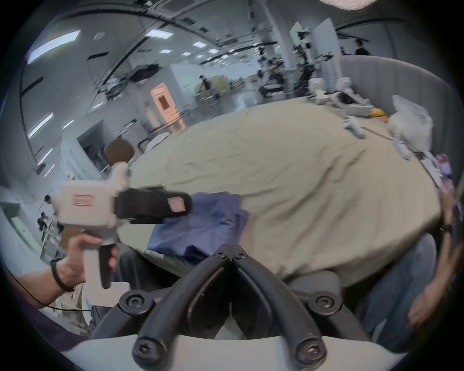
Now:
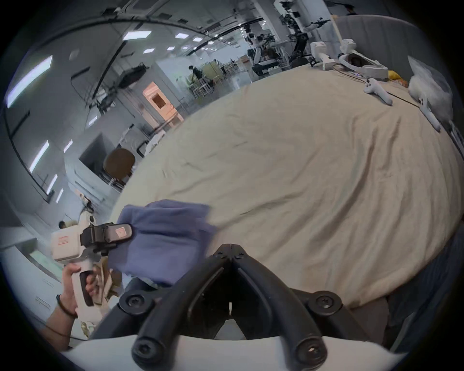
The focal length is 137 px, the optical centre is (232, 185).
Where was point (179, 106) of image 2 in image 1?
[182, 111]
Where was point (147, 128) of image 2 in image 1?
[147, 126]
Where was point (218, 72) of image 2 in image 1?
[225, 86]
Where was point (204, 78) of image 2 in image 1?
[212, 89]
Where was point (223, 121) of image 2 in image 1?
[224, 136]
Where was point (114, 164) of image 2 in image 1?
[114, 153]
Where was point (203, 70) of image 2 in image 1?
[212, 82]
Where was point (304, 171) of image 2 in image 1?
[276, 178]
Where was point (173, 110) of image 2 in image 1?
[175, 114]
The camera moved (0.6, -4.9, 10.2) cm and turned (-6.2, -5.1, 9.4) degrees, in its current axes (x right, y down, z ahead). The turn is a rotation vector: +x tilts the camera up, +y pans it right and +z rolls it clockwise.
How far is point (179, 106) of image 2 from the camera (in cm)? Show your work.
Match in image 1: (182, 111)
Lens distortion: too large to triangulate
Depth by eye ≈ 601.0 cm
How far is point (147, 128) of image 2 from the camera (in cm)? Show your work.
Match in image 1: (147, 126)
Lens distortion: too large to triangulate
Depth by eye ≈ 620.4 cm
